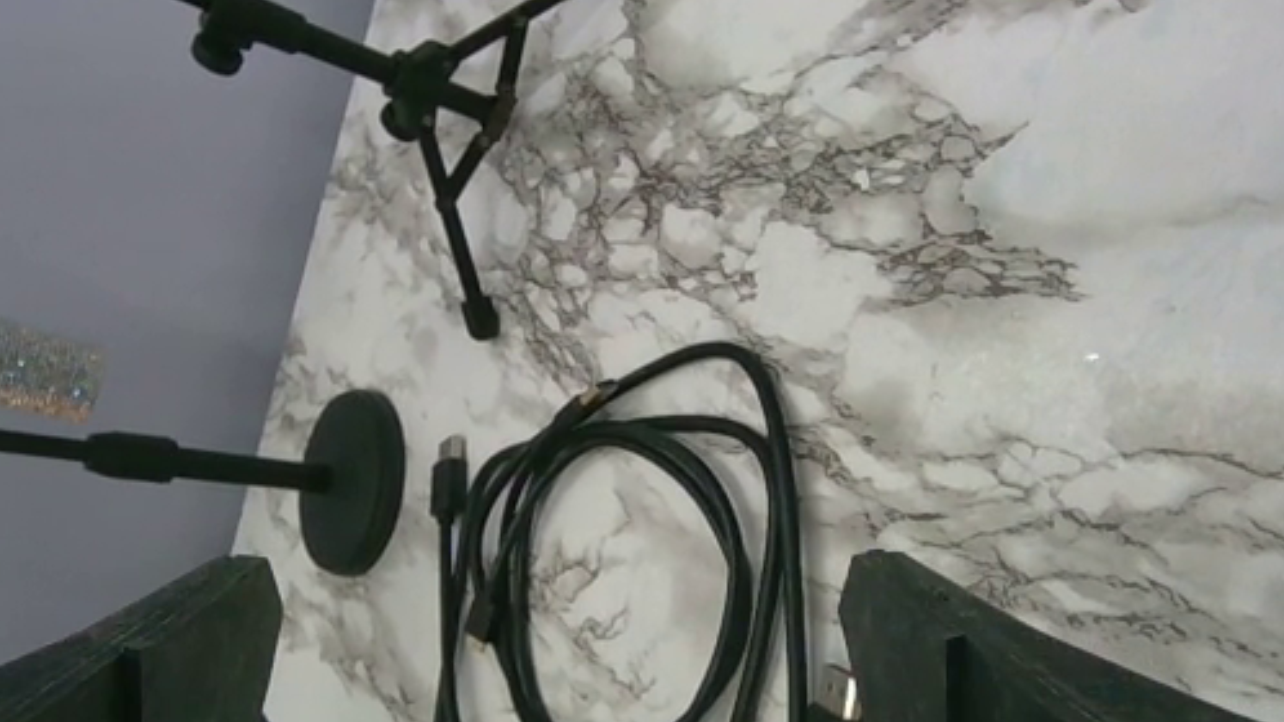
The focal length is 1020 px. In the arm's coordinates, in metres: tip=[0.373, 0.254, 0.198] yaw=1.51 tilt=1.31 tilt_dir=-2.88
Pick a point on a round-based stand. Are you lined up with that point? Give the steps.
Round-based stand: at (349, 519)
Going straight down, the gripper lands at: (1108, 641)
Offset right in the image ≈ -0.402 m
Offset up in the image ≈ 0.100 m
Image right, in the arm's axes = (cos(yaw), sin(yaw)) = (cos(1.51), sin(1.51)) = (0.061, 0.998)
Image up, in the arm's axes = (-sin(yaw), cos(yaw)) = (-0.998, 0.061)
Move = offset right · image right + offset up · image up = -0.402 · (0.061, 0.998) + 0.100 · (-0.998, 0.061) = (-0.124, -0.395) m
Goal = tip + move = (0.373, 0.254) + (-0.124, -0.395) = (0.249, -0.141) m
Distance to move = √((-0.124)² + (-0.395)²) = 0.414 m
Lined up (within 0.02 m)? 0.414 ≥ 0.02, so no
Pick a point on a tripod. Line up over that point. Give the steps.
Tripod: at (406, 76)
Going straight down, the gripper lands at: (1108, 641)
Offset right in the image ≈ -0.245 m
Offset up in the image ≈ 0.275 m
Image right, in the arm's axes = (cos(yaw), sin(yaw)) = (cos(1.51), sin(1.51)) = (0.061, 0.998)
Image up, in the arm's axes = (-sin(yaw), cos(yaw)) = (-0.998, 0.061)
Move = offset right · image right + offset up · image up = -0.245 · (0.061, 0.998) + 0.275 · (-0.998, 0.061) = (-0.289, -0.228) m
Goal = tip + move = (0.373, 0.254) + (-0.289, -0.228) = (0.084, 0.026) m
Distance to move = √((-0.289)² + (-0.228)²) = 0.368 m
Lined up before the move (within 0.02 m)? 0.368 ≥ 0.02, so no
